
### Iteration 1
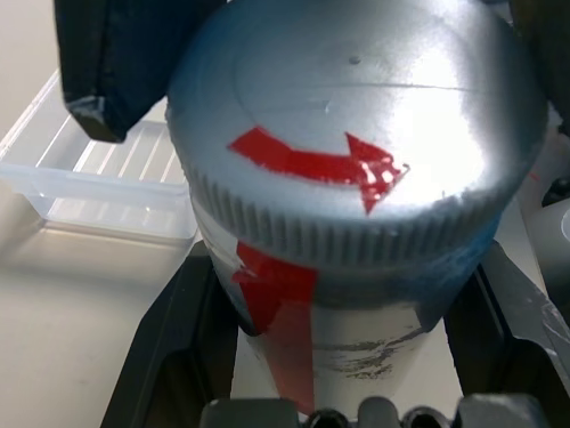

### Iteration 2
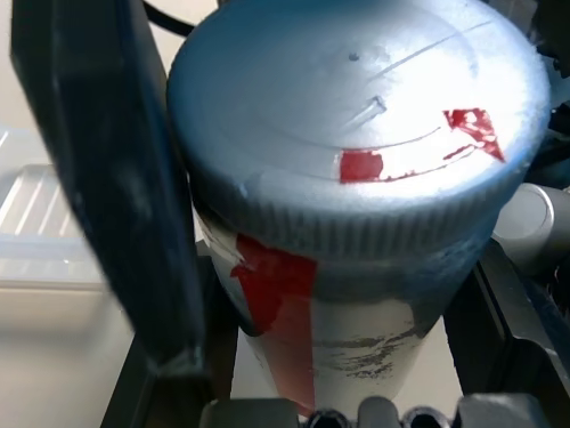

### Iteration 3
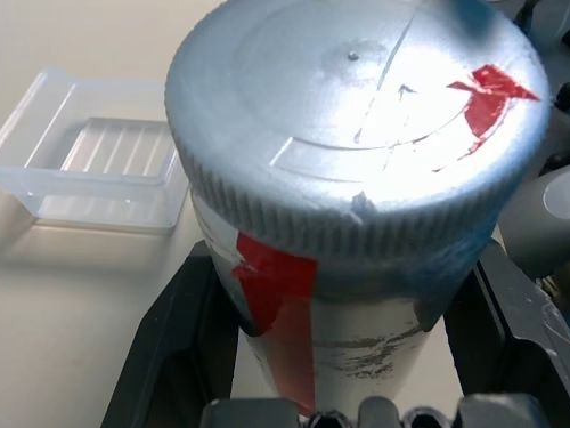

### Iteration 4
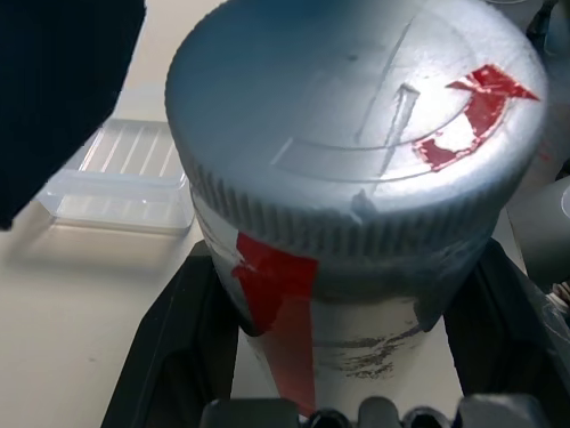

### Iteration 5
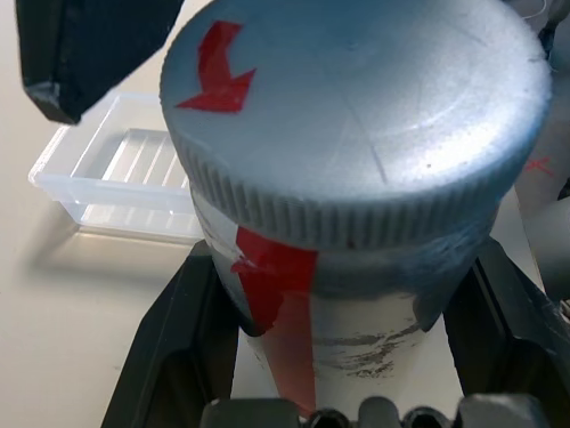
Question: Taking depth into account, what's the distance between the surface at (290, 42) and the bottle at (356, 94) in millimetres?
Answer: 15 millimetres

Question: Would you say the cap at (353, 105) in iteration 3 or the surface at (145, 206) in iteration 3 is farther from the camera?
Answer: the surface at (145, 206) in iteration 3

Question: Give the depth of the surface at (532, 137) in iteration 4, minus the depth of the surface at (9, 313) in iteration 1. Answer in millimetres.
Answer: -160 millimetres

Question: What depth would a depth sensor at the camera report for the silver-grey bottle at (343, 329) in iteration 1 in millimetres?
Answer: 75 millimetres

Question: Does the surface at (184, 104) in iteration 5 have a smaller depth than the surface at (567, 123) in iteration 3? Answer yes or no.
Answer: yes

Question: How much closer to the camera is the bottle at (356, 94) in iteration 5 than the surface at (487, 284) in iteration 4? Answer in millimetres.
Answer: 25 millimetres

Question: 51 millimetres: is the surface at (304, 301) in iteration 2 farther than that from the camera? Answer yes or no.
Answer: yes

